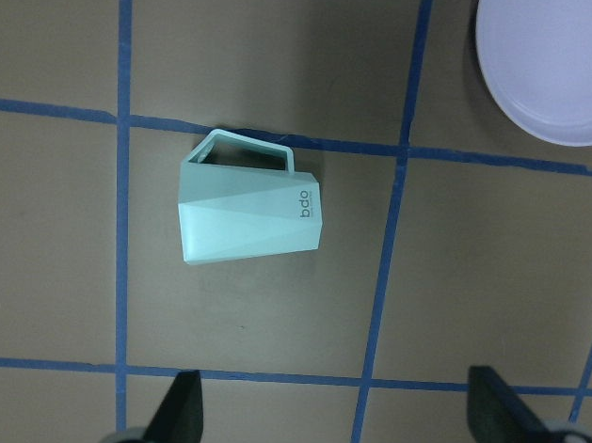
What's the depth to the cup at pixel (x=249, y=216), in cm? 32.1
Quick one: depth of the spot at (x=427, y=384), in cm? 45.3
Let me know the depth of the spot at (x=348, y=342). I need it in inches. 17.1
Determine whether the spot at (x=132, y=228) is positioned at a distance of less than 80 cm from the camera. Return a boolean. True
